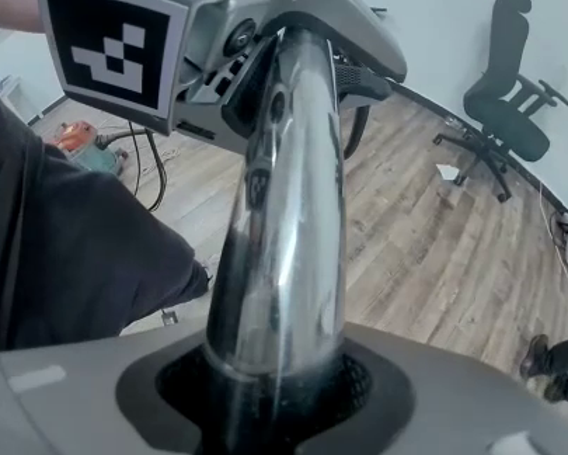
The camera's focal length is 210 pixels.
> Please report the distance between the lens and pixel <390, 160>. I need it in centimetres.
121 cm
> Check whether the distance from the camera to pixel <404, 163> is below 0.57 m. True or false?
false
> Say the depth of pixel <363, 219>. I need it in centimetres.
101 cm
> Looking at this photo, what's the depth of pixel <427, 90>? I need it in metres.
1.44 m
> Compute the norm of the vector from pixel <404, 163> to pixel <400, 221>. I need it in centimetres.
44 cm
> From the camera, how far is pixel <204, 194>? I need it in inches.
42 in
